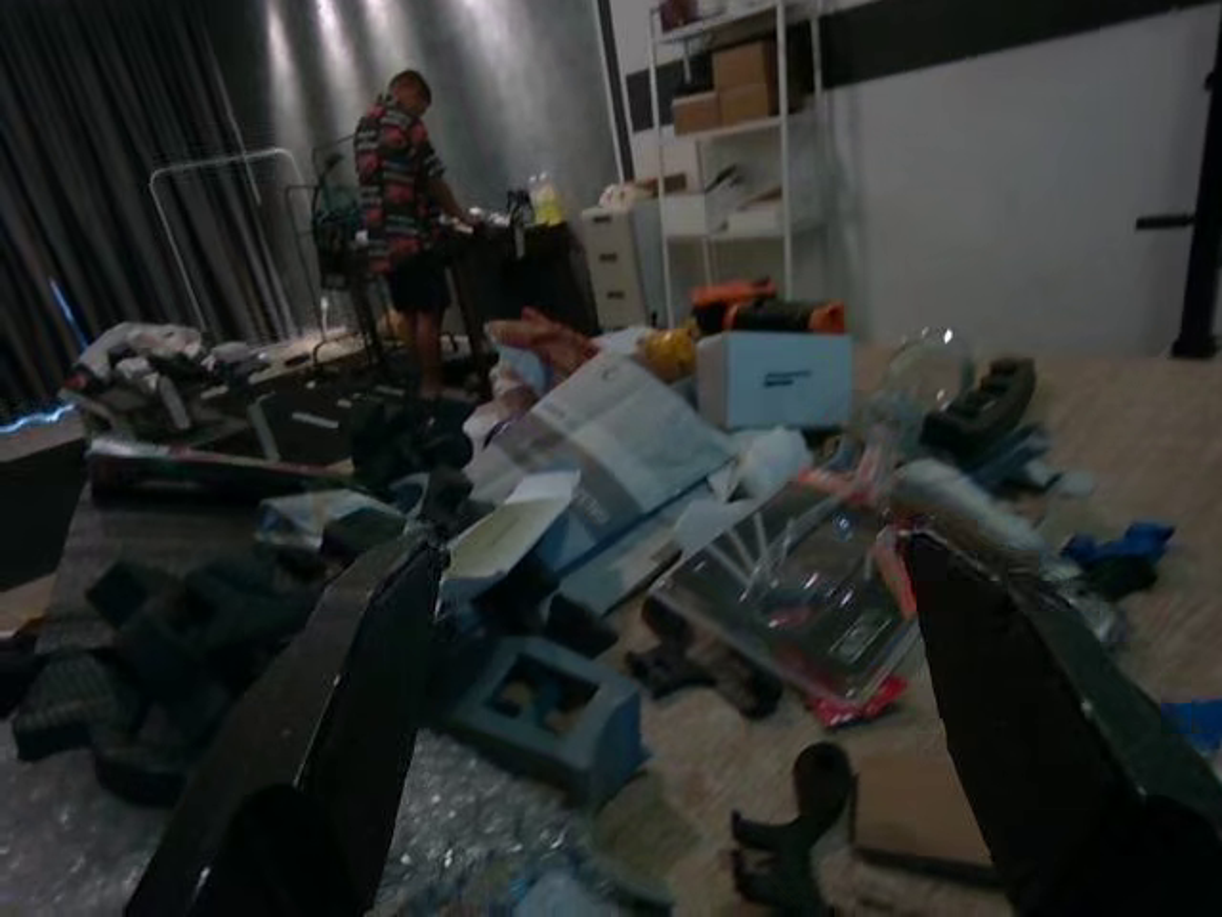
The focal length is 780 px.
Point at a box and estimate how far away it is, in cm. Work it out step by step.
Pixel: (760, 381)
Endpoints: (697, 381), (852, 381)
Size in the image = 852 − 697 = 155 px
True size ≈ 11.6 cm
Distance = focal length × true size ÷ size in the image = 780 × 11.6 ÷ 155 = 58.4 cm
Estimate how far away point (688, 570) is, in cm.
38.7
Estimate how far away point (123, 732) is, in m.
0.268
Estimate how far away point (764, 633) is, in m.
0.354
